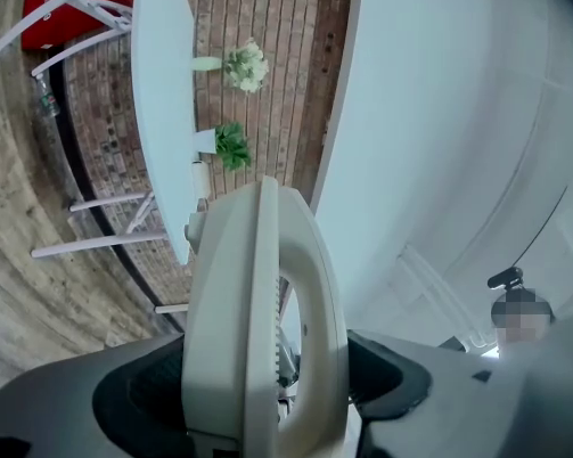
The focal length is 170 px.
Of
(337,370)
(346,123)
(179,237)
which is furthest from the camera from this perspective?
(346,123)

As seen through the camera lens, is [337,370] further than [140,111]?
No

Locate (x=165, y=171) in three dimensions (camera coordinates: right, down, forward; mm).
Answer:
(-273, -140, 337)

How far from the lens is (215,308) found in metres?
0.07

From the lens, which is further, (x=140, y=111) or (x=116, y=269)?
(x=116, y=269)

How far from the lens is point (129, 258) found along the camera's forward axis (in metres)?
0.98

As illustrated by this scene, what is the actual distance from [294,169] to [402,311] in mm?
2461

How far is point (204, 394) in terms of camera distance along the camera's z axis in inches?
2.00

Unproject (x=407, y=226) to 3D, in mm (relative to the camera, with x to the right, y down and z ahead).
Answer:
(1221, -52, 1579)

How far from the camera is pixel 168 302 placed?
140.2 cm

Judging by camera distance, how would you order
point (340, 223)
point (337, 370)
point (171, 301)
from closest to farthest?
point (337, 370) → point (340, 223) → point (171, 301)

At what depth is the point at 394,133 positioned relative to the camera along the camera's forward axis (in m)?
0.92

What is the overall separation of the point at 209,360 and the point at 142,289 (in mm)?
1766

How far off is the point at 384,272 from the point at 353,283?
505mm

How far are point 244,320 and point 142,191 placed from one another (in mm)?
922

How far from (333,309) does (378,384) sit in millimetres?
46

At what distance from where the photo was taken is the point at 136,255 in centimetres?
99.1

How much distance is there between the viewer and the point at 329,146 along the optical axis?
0.90 m

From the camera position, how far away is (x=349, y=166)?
0.98 meters

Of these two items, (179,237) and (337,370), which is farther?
(179,237)

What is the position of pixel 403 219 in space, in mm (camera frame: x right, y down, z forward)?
(1106, -111, 1485)

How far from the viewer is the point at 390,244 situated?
168.5cm

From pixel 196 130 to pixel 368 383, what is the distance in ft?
3.24
